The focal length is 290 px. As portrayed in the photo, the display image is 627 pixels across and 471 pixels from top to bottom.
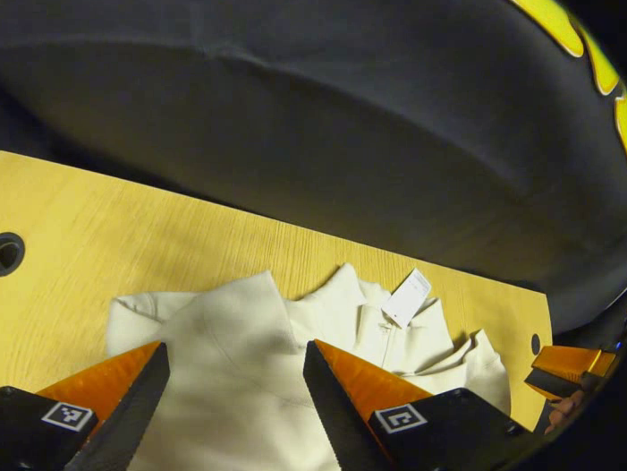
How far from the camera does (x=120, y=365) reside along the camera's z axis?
9.7 centimetres

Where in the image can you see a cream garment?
(247, 406)

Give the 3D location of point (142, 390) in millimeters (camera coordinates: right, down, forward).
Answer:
(-69, 78, 90)

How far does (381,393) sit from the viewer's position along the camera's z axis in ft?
0.321

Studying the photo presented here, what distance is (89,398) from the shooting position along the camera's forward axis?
64 millimetres

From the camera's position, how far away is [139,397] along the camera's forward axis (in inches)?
3.37

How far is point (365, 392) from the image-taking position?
9.9 centimetres

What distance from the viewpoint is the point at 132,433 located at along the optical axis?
68mm

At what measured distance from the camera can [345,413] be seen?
0.089 m

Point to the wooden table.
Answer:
(49, 263)

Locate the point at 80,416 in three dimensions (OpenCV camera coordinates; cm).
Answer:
(-6.6, 6.6, 4.8)

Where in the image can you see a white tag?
(408,295)

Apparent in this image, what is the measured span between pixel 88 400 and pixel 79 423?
0.076 ft

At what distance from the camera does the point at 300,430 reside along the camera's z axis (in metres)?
0.196
